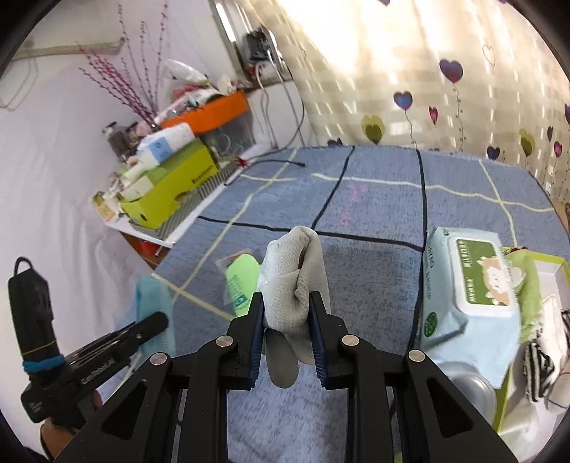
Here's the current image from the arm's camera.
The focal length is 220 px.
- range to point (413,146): 0.43 m
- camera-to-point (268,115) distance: 0.65 m
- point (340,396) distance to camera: 0.16 m
